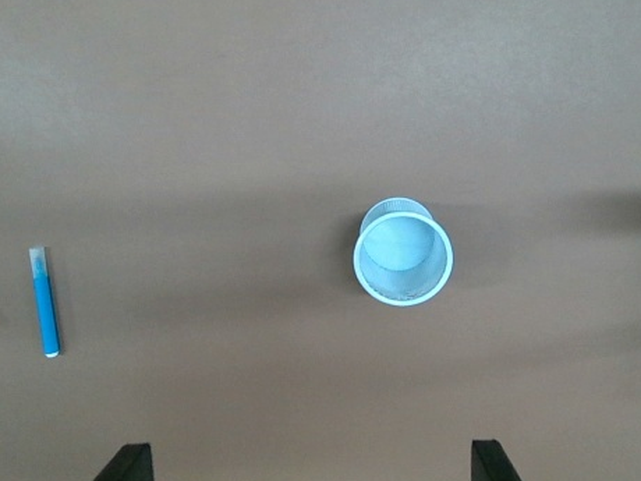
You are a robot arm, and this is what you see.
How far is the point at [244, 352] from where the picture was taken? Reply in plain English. Along the camera's viewing axis, the point at [244, 352] is 630mm out.
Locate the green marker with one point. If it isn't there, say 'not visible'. not visible
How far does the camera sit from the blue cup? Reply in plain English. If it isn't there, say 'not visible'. The distance from the camera to the blue cup is 573mm.
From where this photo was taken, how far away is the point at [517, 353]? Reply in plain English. The depth of the point at [517, 353] is 594mm.
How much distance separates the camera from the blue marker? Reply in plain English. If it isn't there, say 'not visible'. Measured from the camera, the blue marker is 632mm away.
